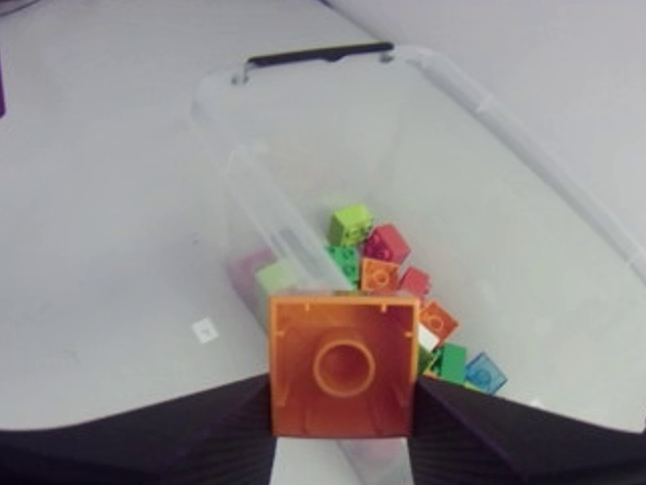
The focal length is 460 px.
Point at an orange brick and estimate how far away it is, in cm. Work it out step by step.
Position in the image: (342, 351)
Endpoints: (269, 366), (416, 366)
Apparent size = 416 - 269 = 147 px
Actual size ≈ 3.1 cm
Depth = focal length · actual size / apparent size = 460 · 3.1 / 147 = 9.7 cm
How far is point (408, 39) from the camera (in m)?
0.649
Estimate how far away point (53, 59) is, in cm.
49.0
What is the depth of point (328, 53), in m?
0.263
